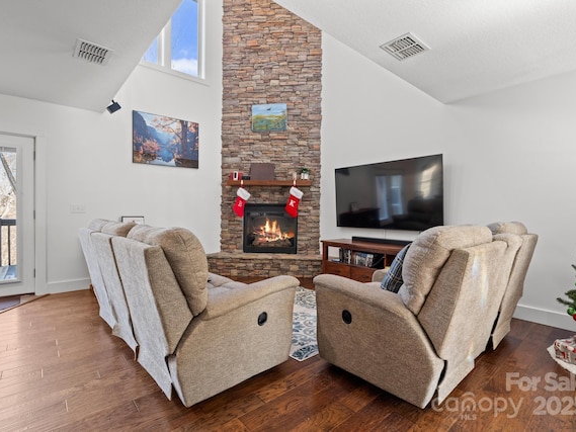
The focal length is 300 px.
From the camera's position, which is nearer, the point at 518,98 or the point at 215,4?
the point at 518,98

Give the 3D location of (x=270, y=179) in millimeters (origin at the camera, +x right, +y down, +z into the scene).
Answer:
(-282, -593, 4929)

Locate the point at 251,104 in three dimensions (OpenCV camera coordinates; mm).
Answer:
(-627, -1913, 5182)

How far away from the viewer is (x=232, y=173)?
502 cm

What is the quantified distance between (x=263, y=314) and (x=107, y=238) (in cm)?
112

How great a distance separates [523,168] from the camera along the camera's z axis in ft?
9.81

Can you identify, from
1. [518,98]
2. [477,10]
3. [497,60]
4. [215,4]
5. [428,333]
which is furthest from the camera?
[215,4]

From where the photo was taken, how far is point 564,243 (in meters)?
2.75

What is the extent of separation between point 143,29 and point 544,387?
3.68 metres

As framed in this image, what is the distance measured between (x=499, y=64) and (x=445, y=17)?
38.5 inches

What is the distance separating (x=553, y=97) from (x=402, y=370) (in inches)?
115

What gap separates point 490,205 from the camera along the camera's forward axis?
3.21 meters

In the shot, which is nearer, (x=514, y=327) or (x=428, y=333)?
(x=428, y=333)

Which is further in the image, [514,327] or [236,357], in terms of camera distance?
[514,327]

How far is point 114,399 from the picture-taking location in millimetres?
1670

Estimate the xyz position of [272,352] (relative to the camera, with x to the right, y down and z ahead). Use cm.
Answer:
(-10, 86, 190)

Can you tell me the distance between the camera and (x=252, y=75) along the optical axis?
17.0 ft

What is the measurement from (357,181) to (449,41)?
2265 mm

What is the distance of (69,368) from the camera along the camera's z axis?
198 cm

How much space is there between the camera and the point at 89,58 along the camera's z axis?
2660 millimetres

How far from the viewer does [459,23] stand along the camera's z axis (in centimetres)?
205

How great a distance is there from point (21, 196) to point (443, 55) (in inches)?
188

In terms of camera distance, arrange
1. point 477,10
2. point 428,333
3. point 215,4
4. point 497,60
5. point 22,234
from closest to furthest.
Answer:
point 428,333, point 477,10, point 497,60, point 22,234, point 215,4
